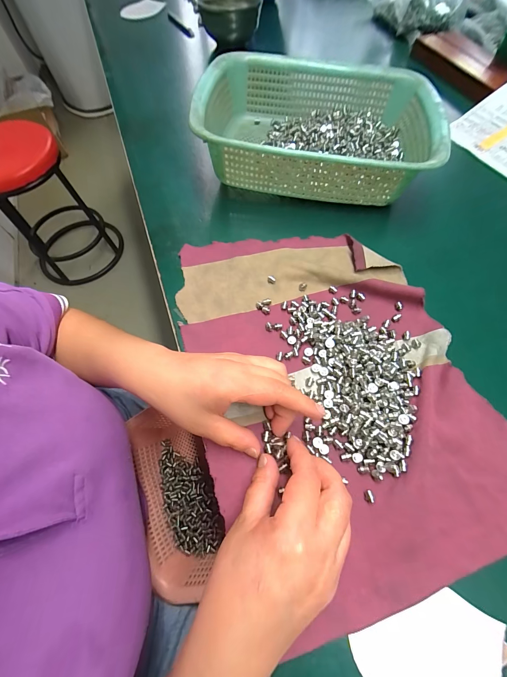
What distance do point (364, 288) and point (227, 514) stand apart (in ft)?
0.826

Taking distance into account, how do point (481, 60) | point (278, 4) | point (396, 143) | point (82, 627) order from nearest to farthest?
point (82, 627)
point (396, 143)
point (481, 60)
point (278, 4)

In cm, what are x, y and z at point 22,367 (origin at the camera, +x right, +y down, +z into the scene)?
(-17.3, 2.2, 21.1)

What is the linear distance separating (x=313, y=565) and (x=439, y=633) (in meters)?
0.119

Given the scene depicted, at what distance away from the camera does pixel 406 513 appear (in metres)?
0.218

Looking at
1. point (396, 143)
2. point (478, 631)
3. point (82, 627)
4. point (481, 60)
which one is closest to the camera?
point (82, 627)

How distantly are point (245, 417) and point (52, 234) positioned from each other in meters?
1.666

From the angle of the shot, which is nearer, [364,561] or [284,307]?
[364,561]

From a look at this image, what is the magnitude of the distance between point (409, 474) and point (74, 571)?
0.820ft

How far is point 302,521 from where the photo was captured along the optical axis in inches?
6.63

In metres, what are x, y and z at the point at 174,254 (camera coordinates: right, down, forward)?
(-0.096, -0.102, 0.343)

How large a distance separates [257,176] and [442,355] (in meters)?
0.287

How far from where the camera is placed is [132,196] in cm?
225.2

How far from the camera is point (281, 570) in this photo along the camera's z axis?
6.21 inches

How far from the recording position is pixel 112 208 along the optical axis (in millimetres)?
2370

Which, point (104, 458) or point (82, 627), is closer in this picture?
point (82, 627)

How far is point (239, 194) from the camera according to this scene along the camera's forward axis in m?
0.411

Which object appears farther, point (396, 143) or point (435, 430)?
point (396, 143)

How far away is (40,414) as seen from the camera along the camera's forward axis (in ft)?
0.675

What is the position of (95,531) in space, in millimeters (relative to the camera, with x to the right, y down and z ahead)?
(-114, 138, 202)

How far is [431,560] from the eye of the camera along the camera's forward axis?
20.5 cm

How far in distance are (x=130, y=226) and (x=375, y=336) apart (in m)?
2.678

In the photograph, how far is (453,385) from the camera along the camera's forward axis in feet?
0.846
